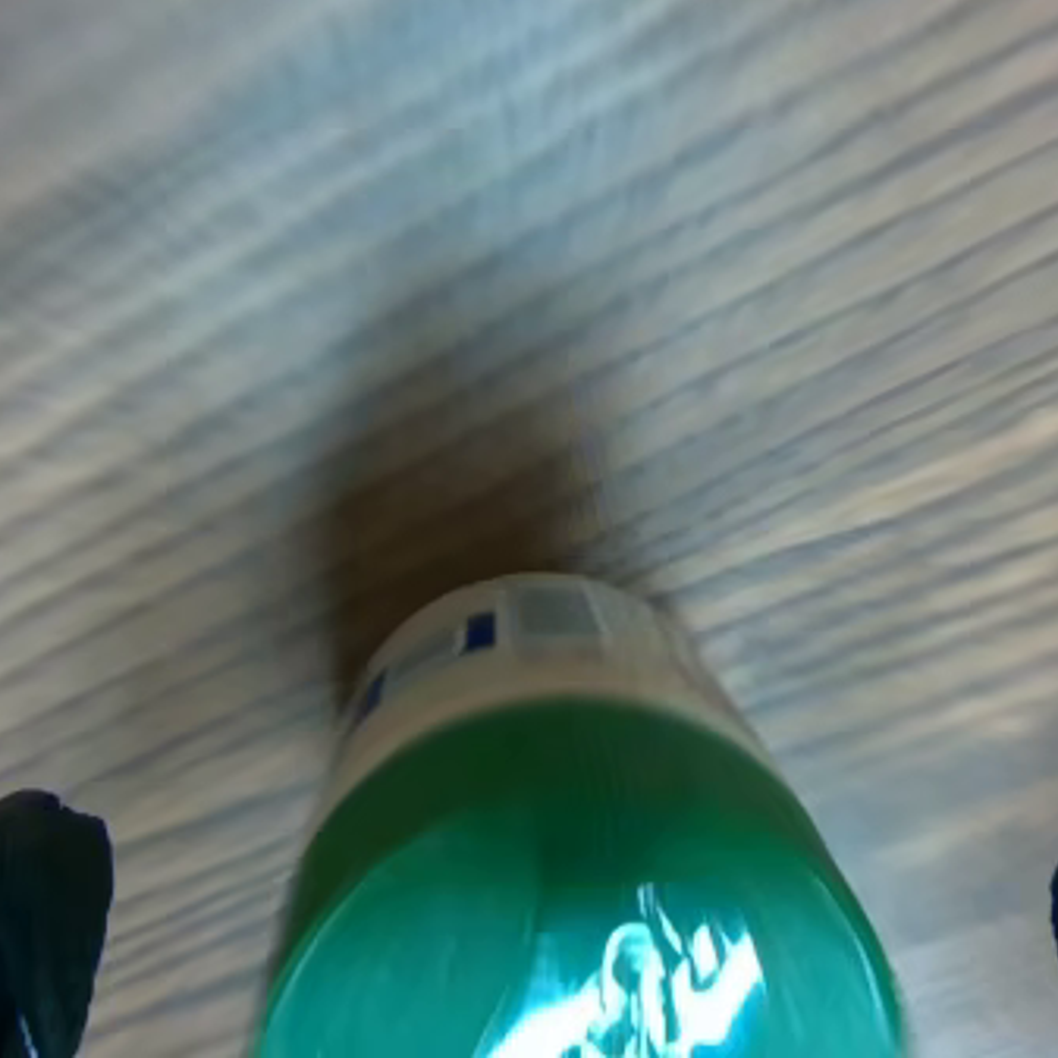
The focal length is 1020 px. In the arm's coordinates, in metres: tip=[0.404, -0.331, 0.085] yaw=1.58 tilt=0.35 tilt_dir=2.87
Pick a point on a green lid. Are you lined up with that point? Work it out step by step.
Green lid: pixel (572, 890)
Spot straight below the gripper: (563, 857)
Offset right in the picture: about 0.001 m
Offset up in the picture: about -0.002 m
Picture right, in the arm's axes = (cos(yaw), sin(yaw)) = (cos(1.58), sin(1.58)) = (-0.009, 1.000)
Picture up, in the arm's axes = (-sin(yaw), cos(yaw)) = (-1.000, -0.009)
Move = offset right * picture right + offset up * picture up = 0.001 * (-0.009, 1.000) + (-0.002) * (-1.000, -0.009) = (0.002, 0.001) m
Goal = tip + move = (0.404, -0.331) + (0.002, 0.001) = (0.406, -0.330) m
Distance to move = sqrt(0.002^2 + 0.001^2) = 0.002 m
Lined up (within 0.02 m)? 0.002 < 0.02, so yes
